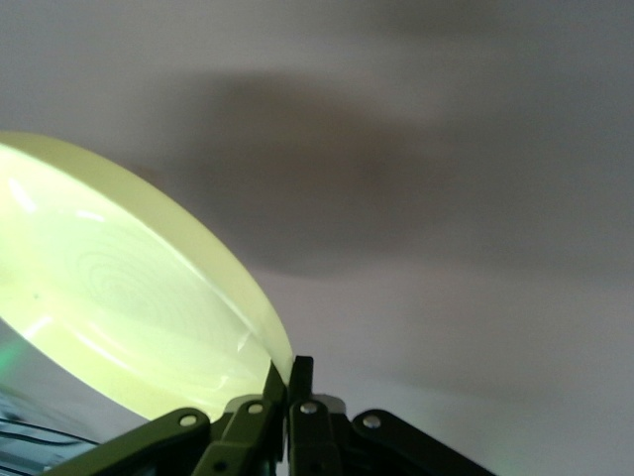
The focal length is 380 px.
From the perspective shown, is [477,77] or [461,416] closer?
[477,77]

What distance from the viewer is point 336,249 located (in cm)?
34.6

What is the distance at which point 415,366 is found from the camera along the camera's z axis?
41.0 centimetres

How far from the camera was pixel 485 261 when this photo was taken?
0.314m

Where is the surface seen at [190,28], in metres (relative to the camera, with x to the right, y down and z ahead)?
(-0.090, -0.147, 0.265)

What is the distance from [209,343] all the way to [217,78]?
0.643ft

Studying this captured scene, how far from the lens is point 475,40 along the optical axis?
0.750 ft

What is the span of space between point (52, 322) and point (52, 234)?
0.066m

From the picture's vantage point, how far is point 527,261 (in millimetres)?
305

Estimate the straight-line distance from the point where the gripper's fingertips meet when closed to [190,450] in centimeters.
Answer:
6.5

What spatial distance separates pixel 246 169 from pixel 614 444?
467 mm

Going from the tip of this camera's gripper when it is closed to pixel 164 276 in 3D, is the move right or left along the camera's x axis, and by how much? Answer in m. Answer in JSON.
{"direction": "left", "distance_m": 0.055}

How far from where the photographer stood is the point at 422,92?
0.253 meters

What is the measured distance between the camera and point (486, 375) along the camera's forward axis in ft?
1.281

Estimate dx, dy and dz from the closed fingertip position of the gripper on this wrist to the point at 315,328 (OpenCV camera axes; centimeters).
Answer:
(0.6, 3.7, 25.2)

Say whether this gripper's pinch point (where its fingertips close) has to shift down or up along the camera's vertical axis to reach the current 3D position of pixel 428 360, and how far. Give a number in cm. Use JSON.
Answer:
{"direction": "down", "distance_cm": 6.7}

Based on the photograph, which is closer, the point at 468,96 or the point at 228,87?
the point at 468,96

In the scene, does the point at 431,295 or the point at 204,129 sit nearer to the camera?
the point at 204,129

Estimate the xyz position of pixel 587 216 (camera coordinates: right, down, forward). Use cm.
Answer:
(19.3, -1.6, 27.2)

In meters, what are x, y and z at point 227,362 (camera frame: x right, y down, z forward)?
(-0.046, 0.061, 0.190)

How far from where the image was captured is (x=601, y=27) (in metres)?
0.211

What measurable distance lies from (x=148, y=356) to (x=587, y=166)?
300 millimetres

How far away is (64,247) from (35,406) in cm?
93.8

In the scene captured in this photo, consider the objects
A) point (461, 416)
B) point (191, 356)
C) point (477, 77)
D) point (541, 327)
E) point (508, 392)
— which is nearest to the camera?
point (191, 356)

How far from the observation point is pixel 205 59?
0.905 feet

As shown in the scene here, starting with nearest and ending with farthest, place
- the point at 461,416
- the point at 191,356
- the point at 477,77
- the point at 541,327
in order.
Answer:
1. the point at 191,356
2. the point at 477,77
3. the point at 541,327
4. the point at 461,416

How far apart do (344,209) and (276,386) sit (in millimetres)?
205
